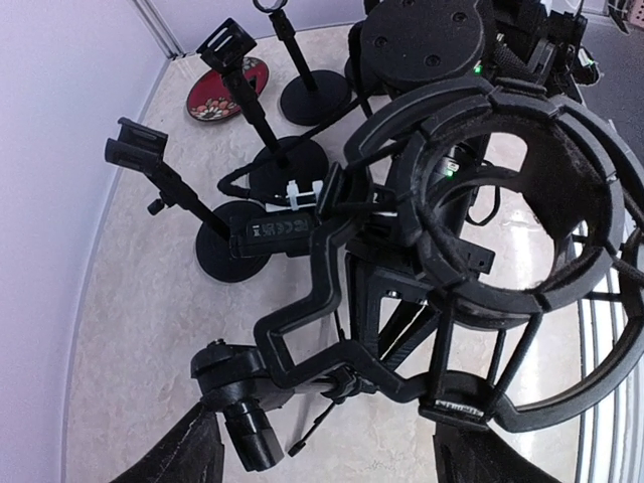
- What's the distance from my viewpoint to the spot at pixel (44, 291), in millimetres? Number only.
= 437
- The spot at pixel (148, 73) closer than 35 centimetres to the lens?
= No.
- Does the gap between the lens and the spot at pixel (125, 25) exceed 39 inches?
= No.
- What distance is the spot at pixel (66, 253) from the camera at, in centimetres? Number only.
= 48.5
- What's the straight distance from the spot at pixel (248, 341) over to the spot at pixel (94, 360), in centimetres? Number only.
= 26.9
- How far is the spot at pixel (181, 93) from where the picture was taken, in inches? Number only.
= 24.5
